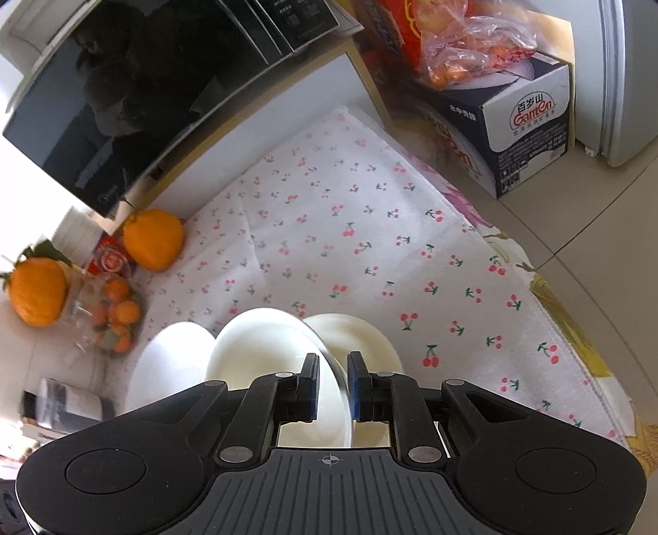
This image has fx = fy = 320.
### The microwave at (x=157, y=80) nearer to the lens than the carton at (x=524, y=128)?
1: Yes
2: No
1

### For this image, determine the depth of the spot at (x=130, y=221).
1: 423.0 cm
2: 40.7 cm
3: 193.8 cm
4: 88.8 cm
2

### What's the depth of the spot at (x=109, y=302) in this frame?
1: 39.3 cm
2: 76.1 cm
1

